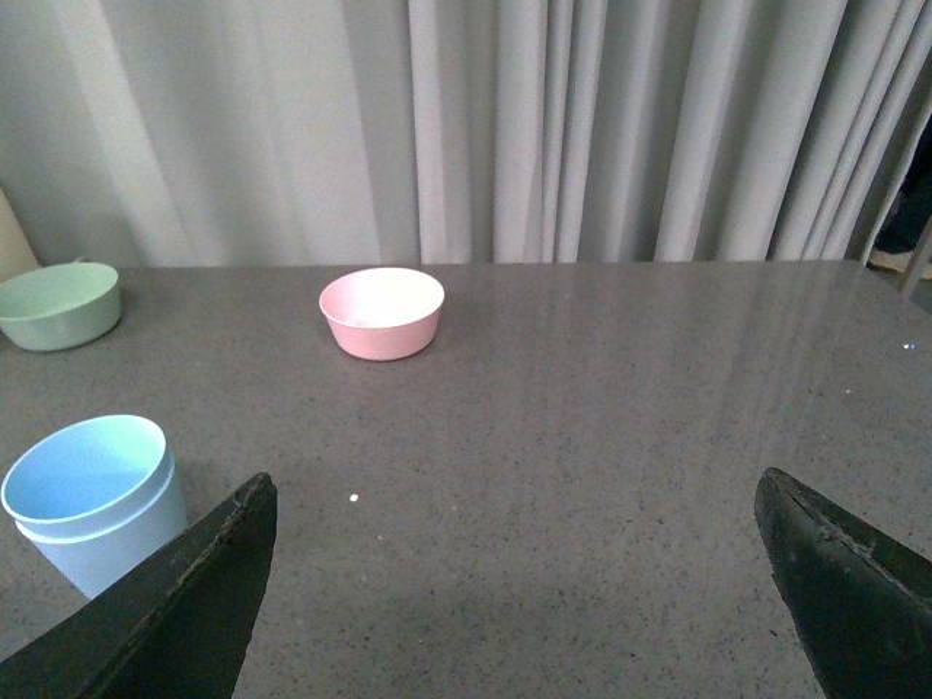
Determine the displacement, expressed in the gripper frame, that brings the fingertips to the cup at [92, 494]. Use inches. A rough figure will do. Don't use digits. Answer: left: nine inches; down: seven inches; forward: seven inches
